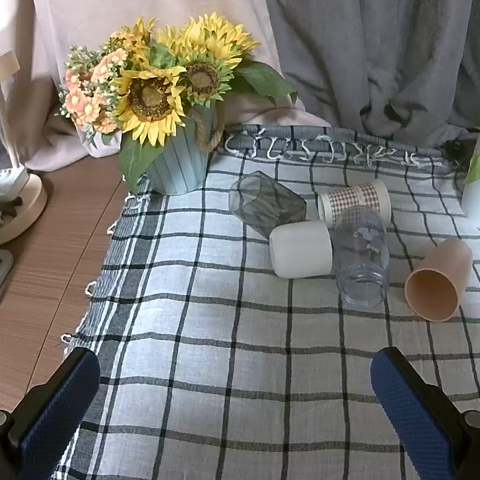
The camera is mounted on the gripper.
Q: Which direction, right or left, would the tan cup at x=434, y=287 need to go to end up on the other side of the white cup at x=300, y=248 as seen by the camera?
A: left
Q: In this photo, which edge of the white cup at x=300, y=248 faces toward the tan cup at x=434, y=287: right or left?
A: right
